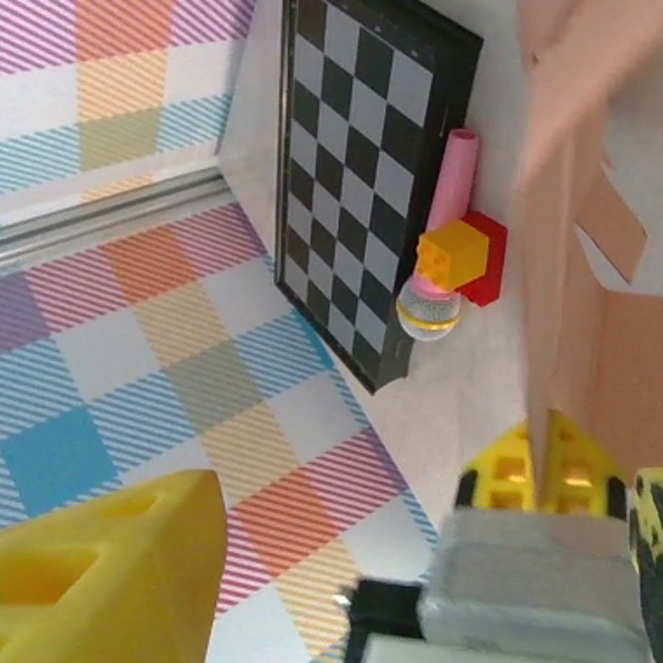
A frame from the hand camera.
- the black-and-white checkerboard at x=365, y=123 approach depth from the fingertips: 435 millimetres
- the pink cylinder at x=463, y=147 L/R of the fingertips: right
- the black-and-white checkerboard at x=365, y=123 left/right from fingers: left by 40 millimetres
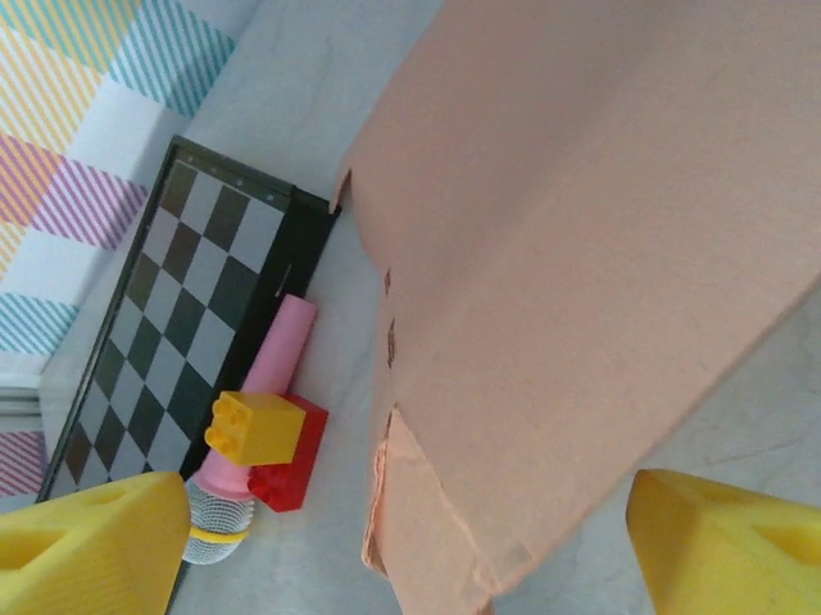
- the black-and-white checkerboard at x=203, y=276 approach depth from the fingertips: 256 millimetres
- the black-and-white checkerboard at x=203, y=276 L/R of the fingertips: left
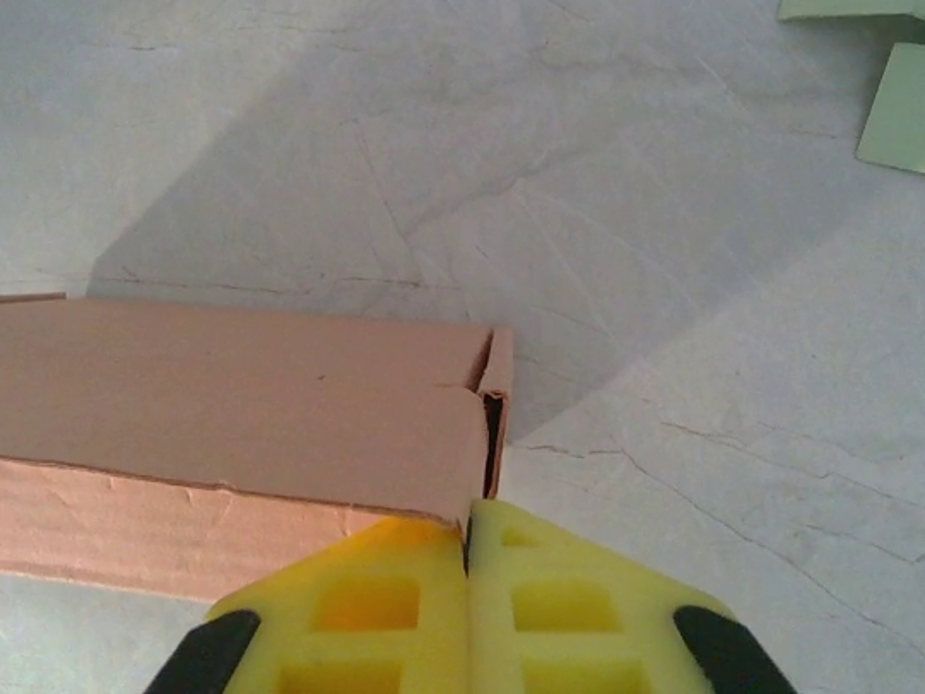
- the box at x=76, y=450 approach depth from the fingertips: 6 millimetres
- the box at x=76, y=450 L/R of the fingertips: left
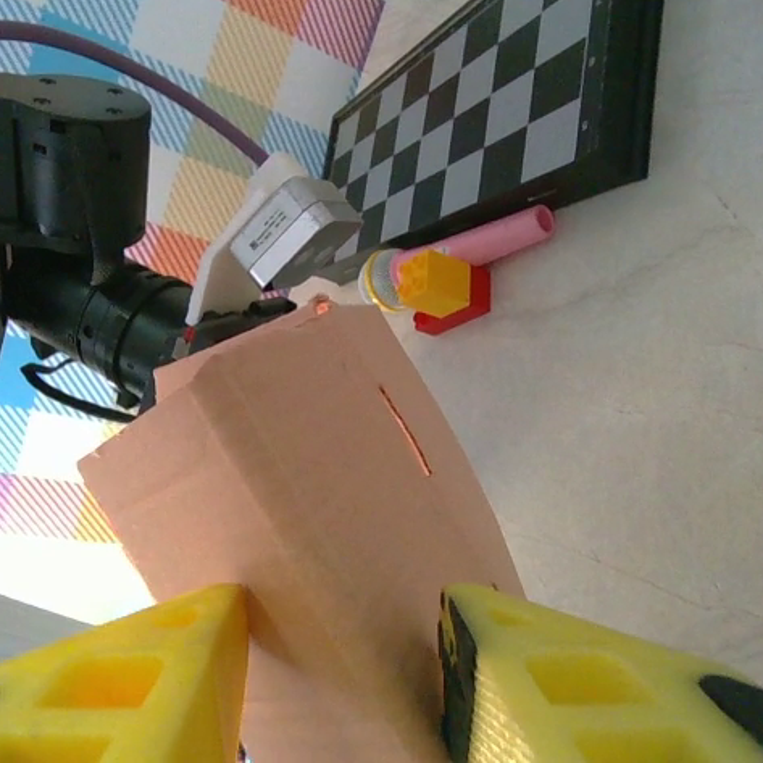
- the pink cylinder at x=526, y=229 approach depth from the fingertips: 342 millimetres
- the black-and-white checkerboard at x=491, y=108 L/R of the fingertips: right
